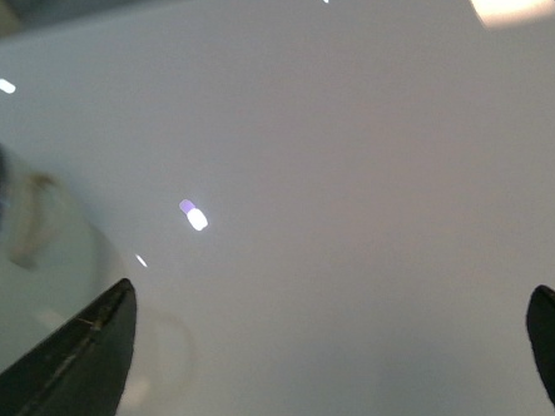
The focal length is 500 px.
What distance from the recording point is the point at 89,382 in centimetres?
8.1

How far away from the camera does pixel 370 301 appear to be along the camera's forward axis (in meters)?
0.42

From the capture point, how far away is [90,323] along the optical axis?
0.279 ft

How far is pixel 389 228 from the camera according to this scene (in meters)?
0.45

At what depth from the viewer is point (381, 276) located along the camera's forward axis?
1.422 ft

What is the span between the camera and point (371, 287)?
0.43 meters

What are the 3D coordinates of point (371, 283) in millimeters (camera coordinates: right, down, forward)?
(81, 65, 432)

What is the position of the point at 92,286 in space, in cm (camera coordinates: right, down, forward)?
(-16.5, 7.0, 45.1)

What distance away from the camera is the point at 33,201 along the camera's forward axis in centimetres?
37.8

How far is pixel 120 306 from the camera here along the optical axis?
0.302 feet

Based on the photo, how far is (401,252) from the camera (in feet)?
1.44

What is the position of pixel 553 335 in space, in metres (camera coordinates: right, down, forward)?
(0.051, 0.023, 0.090)

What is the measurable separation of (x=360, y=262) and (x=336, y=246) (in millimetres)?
27
